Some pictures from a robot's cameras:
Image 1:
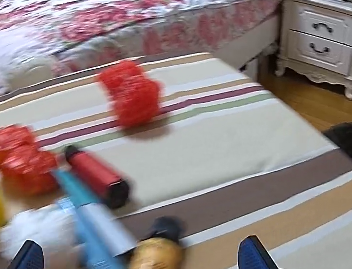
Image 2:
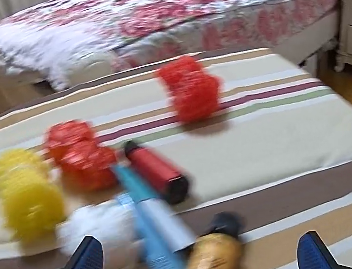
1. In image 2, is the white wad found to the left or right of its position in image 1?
right
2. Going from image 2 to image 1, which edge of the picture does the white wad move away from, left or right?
right
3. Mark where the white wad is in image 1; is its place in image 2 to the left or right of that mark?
right
